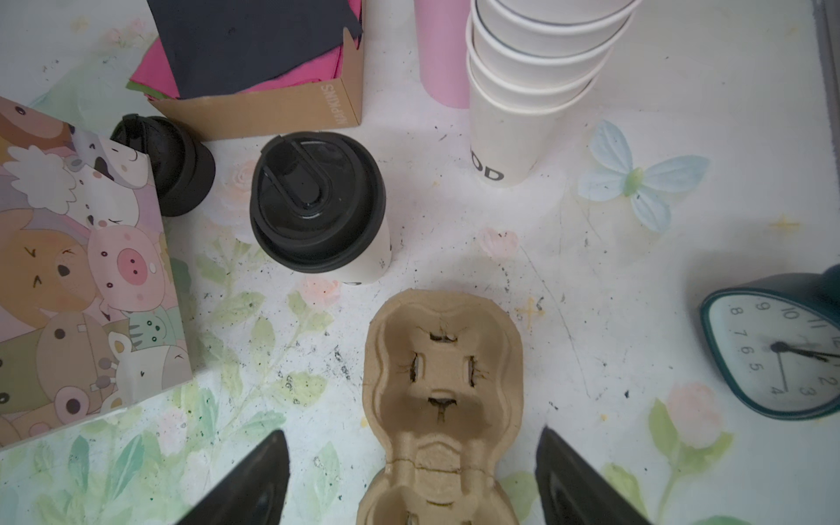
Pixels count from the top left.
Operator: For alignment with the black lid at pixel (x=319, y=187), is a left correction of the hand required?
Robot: yep
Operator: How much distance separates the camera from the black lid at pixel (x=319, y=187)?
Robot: 175mm
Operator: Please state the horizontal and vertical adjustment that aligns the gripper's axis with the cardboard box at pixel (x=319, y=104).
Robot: 97mm left; 99mm up
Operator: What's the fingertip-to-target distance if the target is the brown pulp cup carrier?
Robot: 142mm
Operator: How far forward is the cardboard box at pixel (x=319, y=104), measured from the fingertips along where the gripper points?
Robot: 276mm
